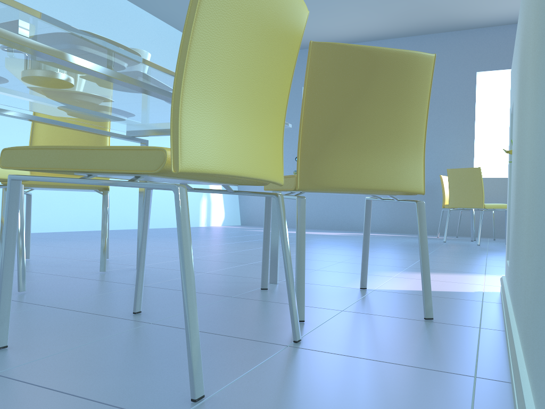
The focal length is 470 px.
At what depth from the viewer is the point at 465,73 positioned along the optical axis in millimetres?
5709

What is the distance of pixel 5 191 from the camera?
180 cm

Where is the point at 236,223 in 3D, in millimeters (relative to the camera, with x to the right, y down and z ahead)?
(-522, 282, 6861)

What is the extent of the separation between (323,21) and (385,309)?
4.90 meters

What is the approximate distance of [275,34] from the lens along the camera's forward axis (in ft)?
2.86

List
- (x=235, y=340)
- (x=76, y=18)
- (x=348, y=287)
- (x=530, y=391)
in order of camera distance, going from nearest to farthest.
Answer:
(x=530, y=391) → (x=235, y=340) → (x=348, y=287) → (x=76, y=18)

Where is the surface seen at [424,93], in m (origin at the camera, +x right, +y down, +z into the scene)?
(0.40, -0.30, 1.25)

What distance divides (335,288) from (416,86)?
0.77 metres

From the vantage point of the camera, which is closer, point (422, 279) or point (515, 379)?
point (515, 379)

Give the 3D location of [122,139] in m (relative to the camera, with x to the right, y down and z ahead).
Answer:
(-0.60, -0.26, 1.91)

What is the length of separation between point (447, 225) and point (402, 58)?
360cm

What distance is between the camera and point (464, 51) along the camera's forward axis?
18.7 feet

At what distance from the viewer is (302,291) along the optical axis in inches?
46.4

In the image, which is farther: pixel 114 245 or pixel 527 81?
pixel 114 245

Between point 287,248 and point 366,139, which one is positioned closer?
point 287,248

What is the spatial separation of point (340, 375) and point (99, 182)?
52cm

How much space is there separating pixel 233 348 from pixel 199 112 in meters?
0.48

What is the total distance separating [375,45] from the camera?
243 inches

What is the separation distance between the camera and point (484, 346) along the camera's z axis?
101 centimetres

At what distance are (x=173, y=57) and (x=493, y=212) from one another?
4164mm

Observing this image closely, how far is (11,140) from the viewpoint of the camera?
150 inches

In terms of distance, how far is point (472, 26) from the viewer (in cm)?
562

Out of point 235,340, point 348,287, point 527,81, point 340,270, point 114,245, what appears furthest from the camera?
point 114,245
